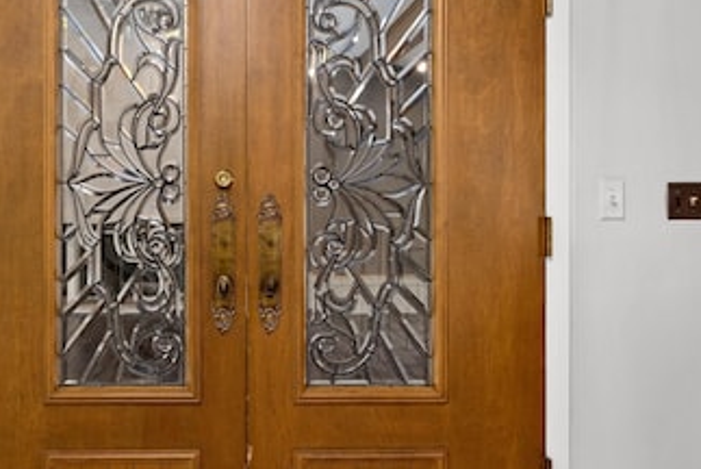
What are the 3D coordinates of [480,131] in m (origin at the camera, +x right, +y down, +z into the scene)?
(0.36, -0.29, 2.36)

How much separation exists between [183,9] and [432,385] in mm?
1272

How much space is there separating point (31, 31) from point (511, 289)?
152 cm

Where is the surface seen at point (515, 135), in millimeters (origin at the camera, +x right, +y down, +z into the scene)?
(455, -280, 2378)

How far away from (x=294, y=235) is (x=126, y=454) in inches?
30.5

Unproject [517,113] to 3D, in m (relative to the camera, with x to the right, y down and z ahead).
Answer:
(0.46, -0.34, 2.37)

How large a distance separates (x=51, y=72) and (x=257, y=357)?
978mm

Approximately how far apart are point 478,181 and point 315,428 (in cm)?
83

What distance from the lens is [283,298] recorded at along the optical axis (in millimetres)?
2303

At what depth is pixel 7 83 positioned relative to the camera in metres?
2.16

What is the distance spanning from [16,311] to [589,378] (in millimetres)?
1613

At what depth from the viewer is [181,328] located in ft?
7.51

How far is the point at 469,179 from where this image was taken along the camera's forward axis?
2.36m

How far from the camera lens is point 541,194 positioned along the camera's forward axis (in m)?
2.41

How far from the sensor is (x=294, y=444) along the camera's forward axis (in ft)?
7.69

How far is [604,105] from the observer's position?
94.3 inches

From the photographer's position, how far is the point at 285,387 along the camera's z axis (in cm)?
233

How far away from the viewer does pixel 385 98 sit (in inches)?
91.8
